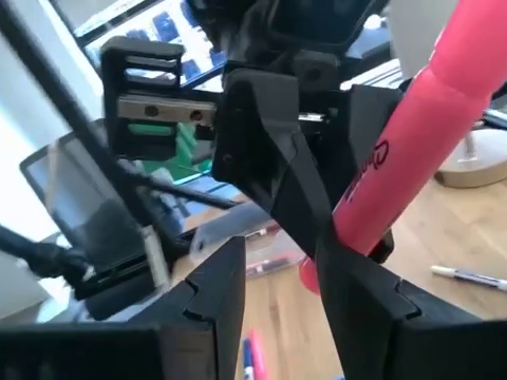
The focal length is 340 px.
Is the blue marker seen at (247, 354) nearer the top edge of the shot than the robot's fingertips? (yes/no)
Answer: No.
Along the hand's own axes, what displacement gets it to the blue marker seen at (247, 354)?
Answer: 1.8 cm left, 32.6 cm down, 27.0 cm forward.
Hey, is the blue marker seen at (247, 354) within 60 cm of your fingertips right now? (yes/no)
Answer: Yes.
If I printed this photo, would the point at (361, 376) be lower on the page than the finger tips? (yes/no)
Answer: Yes.
